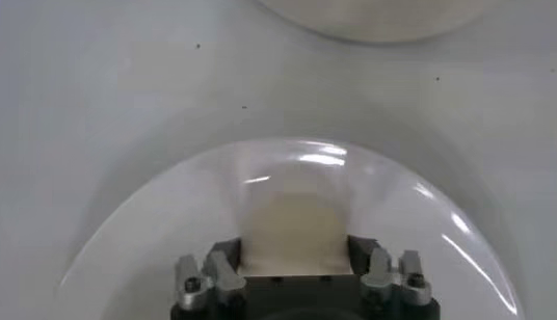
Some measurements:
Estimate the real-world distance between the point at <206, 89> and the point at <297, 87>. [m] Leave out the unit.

0.069

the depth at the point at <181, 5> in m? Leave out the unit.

0.274

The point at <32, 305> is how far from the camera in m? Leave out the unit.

0.237

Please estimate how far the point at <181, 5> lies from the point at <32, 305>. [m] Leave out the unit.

0.243

